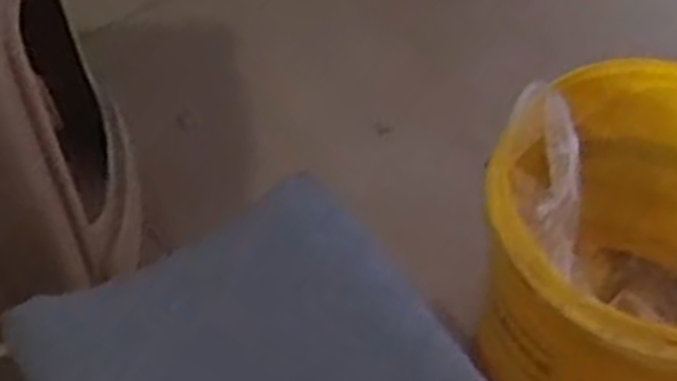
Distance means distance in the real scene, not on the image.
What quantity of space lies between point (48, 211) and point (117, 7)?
0.66 meters

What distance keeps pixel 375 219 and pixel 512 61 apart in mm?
375

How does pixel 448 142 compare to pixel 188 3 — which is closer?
pixel 188 3

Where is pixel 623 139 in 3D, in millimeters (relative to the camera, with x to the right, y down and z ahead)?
(244, -44, 892)

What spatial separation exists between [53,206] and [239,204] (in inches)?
13.45

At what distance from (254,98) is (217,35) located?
0.15m

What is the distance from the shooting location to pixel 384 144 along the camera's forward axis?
1.53 meters

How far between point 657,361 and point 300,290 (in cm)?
27.0

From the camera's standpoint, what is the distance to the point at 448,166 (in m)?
1.58

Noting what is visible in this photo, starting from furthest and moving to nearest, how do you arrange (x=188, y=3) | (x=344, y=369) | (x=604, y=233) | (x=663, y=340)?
(x=188, y=3), (x=604, y=233), (x=663, y=340), (x=344, y=369)

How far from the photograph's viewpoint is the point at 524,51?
1.39 meters

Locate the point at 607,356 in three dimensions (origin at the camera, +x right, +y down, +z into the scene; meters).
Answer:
(0.188, 0.115, 0.724)

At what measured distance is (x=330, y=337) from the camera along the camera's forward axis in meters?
0.58

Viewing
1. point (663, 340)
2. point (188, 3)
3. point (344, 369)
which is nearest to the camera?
point (344, 369)

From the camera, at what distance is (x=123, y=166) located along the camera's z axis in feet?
2.97

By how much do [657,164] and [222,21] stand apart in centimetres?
64.0

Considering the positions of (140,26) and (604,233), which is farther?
(140,26)

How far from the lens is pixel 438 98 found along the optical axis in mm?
1475

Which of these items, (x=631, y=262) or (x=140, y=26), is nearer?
(x=631, y=262)

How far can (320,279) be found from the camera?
601 mm

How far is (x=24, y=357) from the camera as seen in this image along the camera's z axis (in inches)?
22.47

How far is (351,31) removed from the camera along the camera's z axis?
4.495ft

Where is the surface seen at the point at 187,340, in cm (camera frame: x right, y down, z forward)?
(-8.4, 8.3, 58.3)
